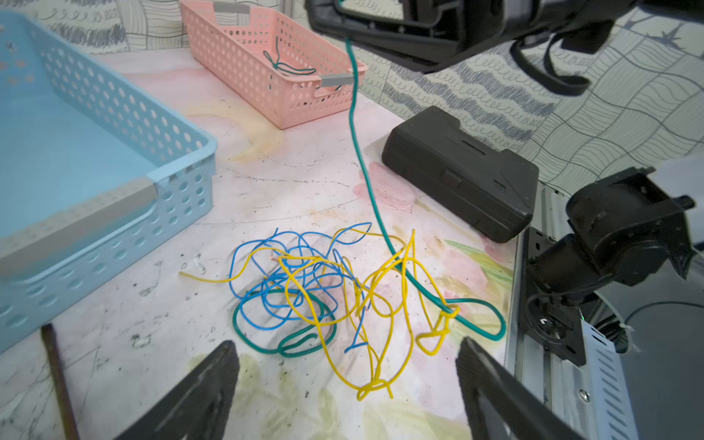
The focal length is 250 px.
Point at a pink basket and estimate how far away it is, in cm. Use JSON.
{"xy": [294, 99], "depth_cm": 38.0}
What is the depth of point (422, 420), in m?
0.200
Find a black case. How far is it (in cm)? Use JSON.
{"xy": [482, 182], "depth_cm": 35.1}
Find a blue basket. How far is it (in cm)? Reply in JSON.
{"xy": [108, 164], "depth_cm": 26.7}
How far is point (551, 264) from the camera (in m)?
0.306
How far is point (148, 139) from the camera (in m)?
0.263
